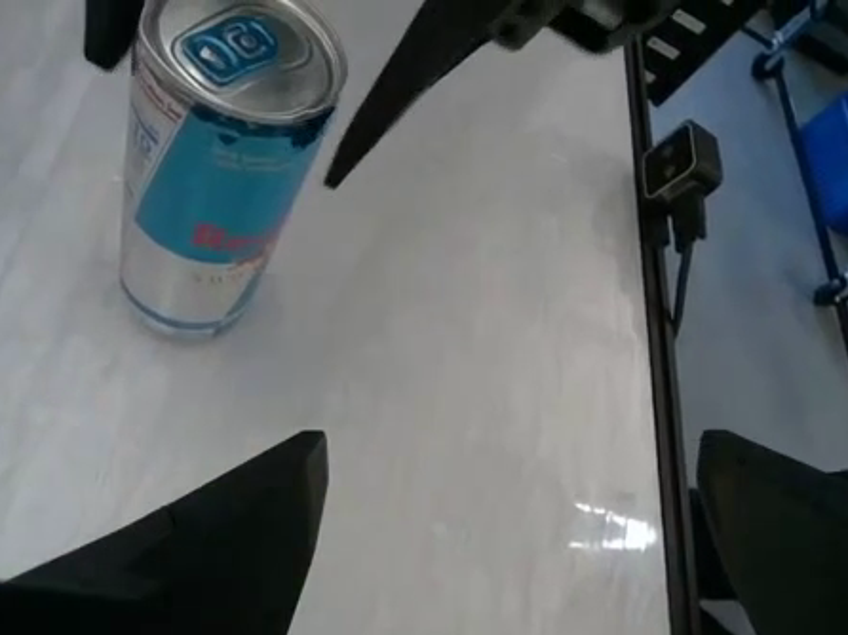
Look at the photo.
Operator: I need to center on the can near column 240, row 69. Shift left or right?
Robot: Left
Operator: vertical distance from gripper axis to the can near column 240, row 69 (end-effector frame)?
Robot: Up: 0.069 m
